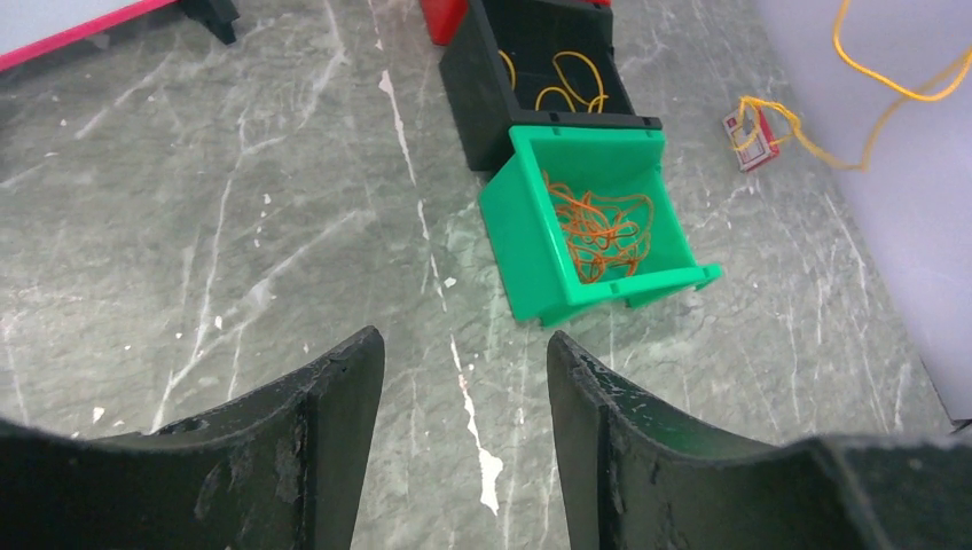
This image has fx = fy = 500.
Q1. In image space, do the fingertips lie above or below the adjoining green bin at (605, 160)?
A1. In the photo, the fingertips are below the adjoining green bin at (605, 160).

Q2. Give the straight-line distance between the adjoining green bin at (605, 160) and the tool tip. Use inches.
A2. It measures 10.6 in.

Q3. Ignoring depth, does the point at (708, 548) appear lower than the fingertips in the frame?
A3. Yes.

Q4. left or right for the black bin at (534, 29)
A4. The black bin at (534, 29)? right.

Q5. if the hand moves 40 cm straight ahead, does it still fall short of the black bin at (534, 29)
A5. No.

